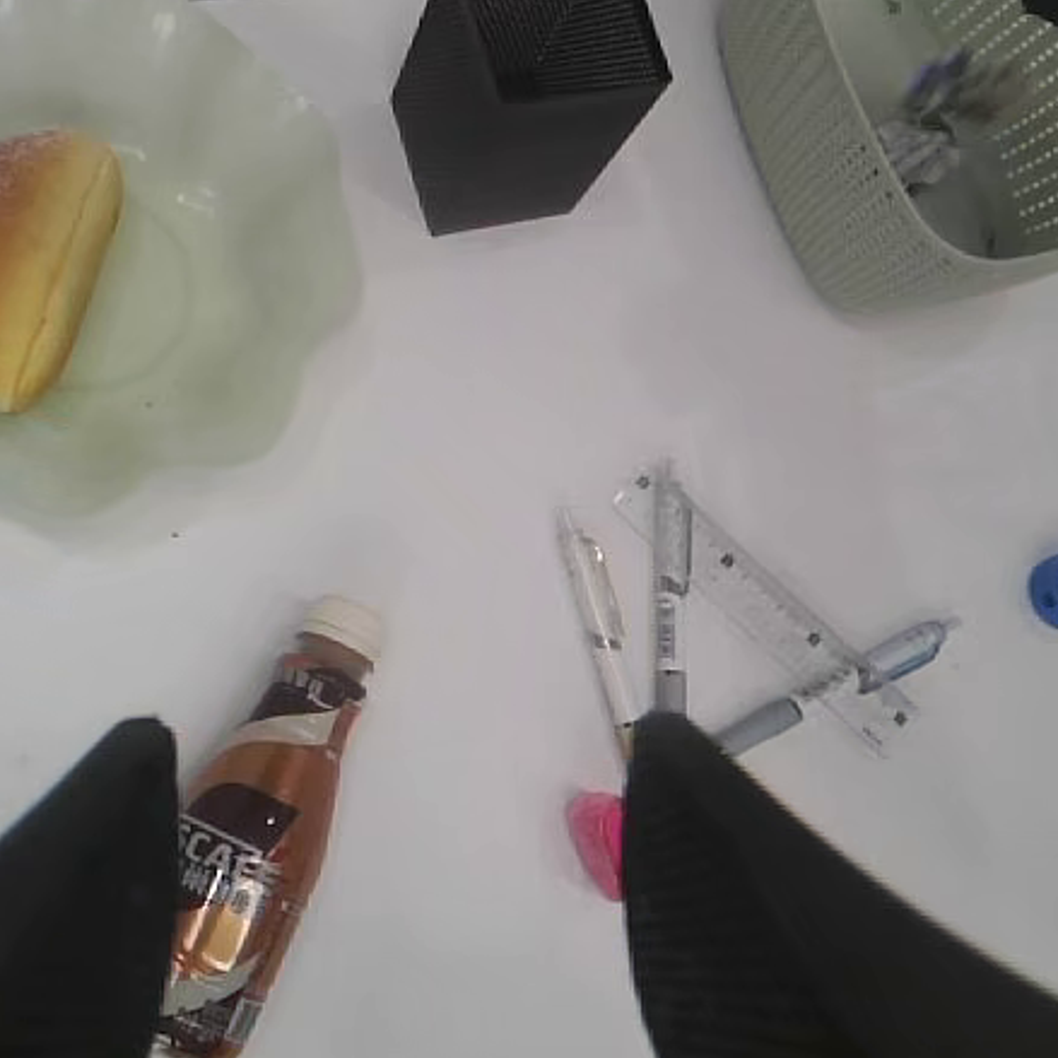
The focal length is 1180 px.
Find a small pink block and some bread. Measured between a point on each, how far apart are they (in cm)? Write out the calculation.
Small pink block: at (591, 810), depth: about 46.6 cm
Bread: at (25, 215), depth: about 43.5 cm
Gap across the image: about 31.0 cm
Depth gap = 46.6 - 43.5 = 3.1 cm
Straight-line distance = sqrt(gap across the image^2 + depth gap^2) = sqrt(31.0^2 + 3.1^2) = 31.2 cm
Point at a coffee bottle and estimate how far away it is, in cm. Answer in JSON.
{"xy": [254, 818], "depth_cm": 40.9}
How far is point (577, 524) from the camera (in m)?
0.516
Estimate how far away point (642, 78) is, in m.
0.465
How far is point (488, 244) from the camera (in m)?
0.542
